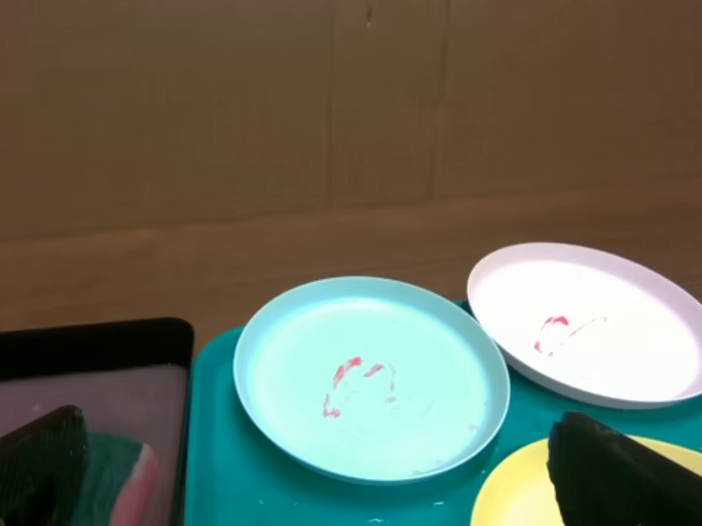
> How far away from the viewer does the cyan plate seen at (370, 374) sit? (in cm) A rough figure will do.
Roughly 34 cm.
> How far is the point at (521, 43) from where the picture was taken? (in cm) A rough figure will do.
About 60 cm.
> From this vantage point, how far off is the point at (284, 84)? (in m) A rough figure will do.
It's about 0.56 m away.
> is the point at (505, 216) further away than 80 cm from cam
No
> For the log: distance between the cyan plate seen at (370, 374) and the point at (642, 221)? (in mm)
About 470 mm, straight-line.
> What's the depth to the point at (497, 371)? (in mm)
It's 328 mm away.
